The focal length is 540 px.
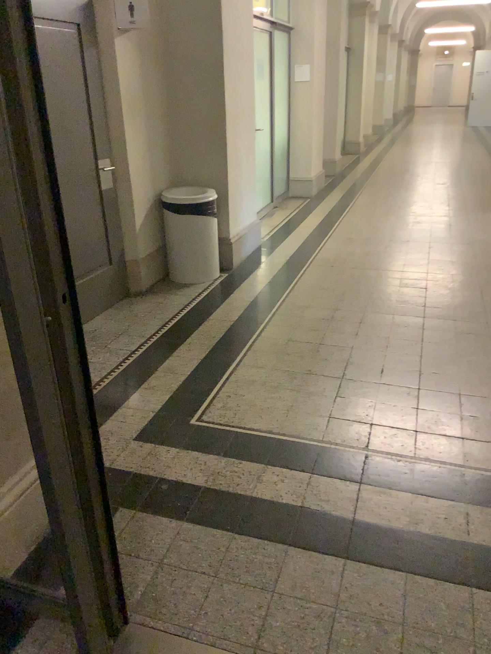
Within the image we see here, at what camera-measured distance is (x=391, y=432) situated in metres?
2.52

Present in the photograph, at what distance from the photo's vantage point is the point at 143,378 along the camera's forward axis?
305 centimetres

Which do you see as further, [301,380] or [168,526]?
[301,380]

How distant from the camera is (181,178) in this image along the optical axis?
4727mm

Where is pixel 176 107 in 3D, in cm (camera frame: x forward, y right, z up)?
(452, -57, 177)

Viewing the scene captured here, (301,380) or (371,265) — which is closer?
(301,380)

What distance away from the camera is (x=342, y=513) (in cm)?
204

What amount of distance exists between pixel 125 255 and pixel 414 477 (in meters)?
2.74

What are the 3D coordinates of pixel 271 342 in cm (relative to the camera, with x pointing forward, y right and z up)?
(344, 17, -14)

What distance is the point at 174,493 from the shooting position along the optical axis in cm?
217

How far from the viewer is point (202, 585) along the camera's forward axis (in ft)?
5.76

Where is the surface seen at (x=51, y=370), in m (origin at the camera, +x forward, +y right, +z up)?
(1.13, -0.40, -0.11)

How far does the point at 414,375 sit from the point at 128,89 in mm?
2771

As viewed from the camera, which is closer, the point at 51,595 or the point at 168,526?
the point at 51,595

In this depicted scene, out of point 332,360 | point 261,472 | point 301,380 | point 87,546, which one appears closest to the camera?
point 87,546

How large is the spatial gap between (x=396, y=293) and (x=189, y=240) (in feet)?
5.55

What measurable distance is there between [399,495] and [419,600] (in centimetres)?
47

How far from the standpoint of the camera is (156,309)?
4023mm

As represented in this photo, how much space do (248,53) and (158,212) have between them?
1.51 meters

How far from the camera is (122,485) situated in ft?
7.33

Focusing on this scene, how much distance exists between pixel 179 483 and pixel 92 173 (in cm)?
242

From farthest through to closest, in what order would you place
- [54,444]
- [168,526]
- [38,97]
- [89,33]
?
[89,33], [168,526], [54,444], [38,97]

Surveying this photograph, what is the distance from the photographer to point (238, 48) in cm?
434
